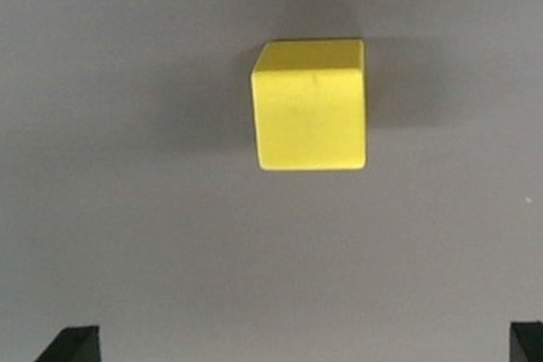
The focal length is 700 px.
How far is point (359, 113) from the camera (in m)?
0.310
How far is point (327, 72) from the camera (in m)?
0.307
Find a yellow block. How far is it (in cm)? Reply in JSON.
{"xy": [305, 79], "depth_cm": 30.7}
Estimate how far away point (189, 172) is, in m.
0.383
